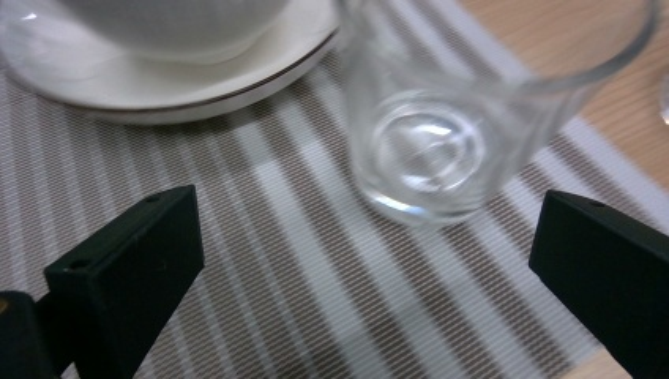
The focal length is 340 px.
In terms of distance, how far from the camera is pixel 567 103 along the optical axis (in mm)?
168

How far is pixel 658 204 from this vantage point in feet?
0.471

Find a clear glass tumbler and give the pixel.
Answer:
[441,135]

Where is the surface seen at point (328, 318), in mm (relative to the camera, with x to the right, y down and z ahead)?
(-2, 48, 127)

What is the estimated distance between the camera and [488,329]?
124 mm

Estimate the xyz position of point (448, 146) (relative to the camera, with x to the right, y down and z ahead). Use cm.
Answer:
(5.3, -2.1, 16.0)

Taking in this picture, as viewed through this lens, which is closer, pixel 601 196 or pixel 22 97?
pixel 601 196

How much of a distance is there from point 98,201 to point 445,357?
0.518 ft

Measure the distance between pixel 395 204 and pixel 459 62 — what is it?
94 mm

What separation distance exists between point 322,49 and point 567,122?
12.2 cm

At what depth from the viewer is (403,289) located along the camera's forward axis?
0.429 feet

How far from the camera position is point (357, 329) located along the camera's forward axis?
0.125 m

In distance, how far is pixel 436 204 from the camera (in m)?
0.147

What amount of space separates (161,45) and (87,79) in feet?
0.230

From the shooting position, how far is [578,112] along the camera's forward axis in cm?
16.7

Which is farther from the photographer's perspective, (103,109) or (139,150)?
(139,150)

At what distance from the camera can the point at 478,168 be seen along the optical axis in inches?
6.08

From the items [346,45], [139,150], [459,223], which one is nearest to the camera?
[459,223]
